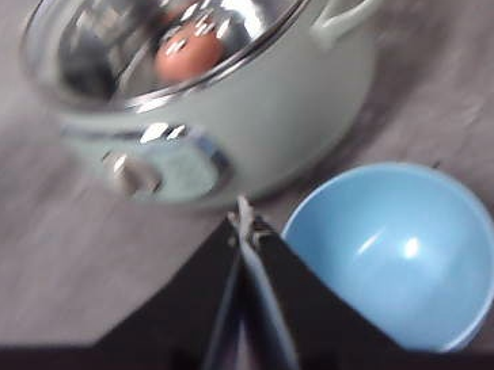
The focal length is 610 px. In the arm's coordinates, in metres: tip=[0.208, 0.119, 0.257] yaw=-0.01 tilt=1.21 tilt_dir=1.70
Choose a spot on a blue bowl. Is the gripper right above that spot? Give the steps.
Blue bowl: pixel (398, 236)
Going straight down, the gripper lands: below the picture
Error right in the picture ≈ 0.022 m
Error up in the picture ≈ 0.144 m
Picture right, in the arm's axes = (cos(yaw), sin(yaw)) = (cos(-0.01), sin(-0.01)) = (1.000, -0.010)
Picture up, in the arm's axes = (-sin(yaw), cos(yaw)) = (0.010, 1.000)
Move = error right × picture right + error up × picture up = 0.022 × (1.000, -0.010) + 0.144 × (0.010, 1.000) = (0.023, 0.144) m
New position = tip + move = (0.208, 0.119) + (0.023, 0.144) = (0.231, 0.263) m
Length of the move = √(0.023² + 0.144²) = 0.146 m
Lined up (within 0.02 m)? 0.146 ≥ 0.02, so no
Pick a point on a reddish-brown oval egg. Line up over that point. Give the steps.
Reddish-brown oval egg: pixel (189, 53)
Going straight down, the gripper lands: below the picture
Error right in the picture ≈ -0.100 m
Error up in the picture ≈ 0.292 m
Picture right, in the arm's axes = (cos(yaw), sin(yaw)) = (cos(-0.01), sin(-0.01)) = (1.000, -0.010)
Picture up, in the arm's axes = (-sin(yaw), cos(yaw)) = (0.010, 1.000)
Move = error right × picture right + error up × picture up = -0.100 × (1.000, -0.010) + 0.292 × (0.010, 1.000) = (-0.097, 0.293) m
New position = tip + move = (0.208, 0.119) + (-0.097, 0.293) = (0.111, 0.412) m
Length of the move = √((-0.097)² + 0.293²) = 0.309 m
Lined up already (within 0.02 m)? 0.309 ≥ 0.02, so no
